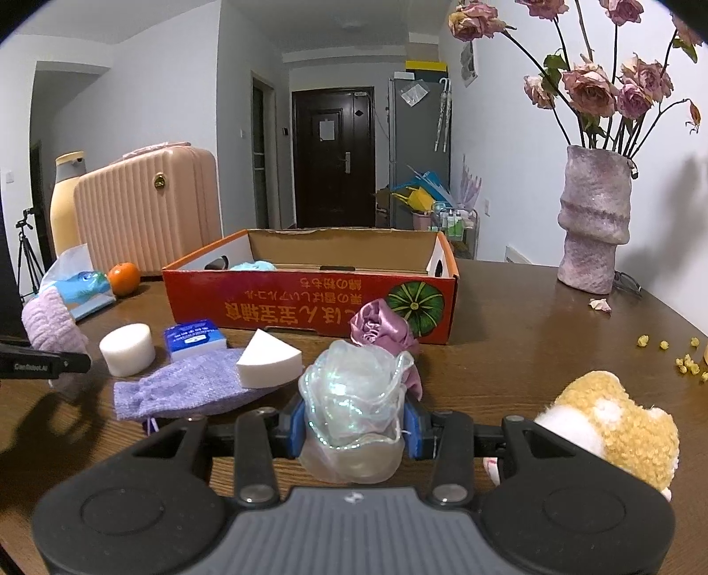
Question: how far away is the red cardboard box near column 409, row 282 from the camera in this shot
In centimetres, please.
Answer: 29.1 cm

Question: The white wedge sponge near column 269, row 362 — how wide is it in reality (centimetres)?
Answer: 3.7 cm

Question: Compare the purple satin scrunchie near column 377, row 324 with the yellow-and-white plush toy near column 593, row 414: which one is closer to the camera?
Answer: The yellow-and-white plush toy

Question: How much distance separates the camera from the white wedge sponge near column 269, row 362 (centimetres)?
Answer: 20.2 cm

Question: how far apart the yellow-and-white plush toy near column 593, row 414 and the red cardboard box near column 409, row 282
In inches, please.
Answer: 7.5 in

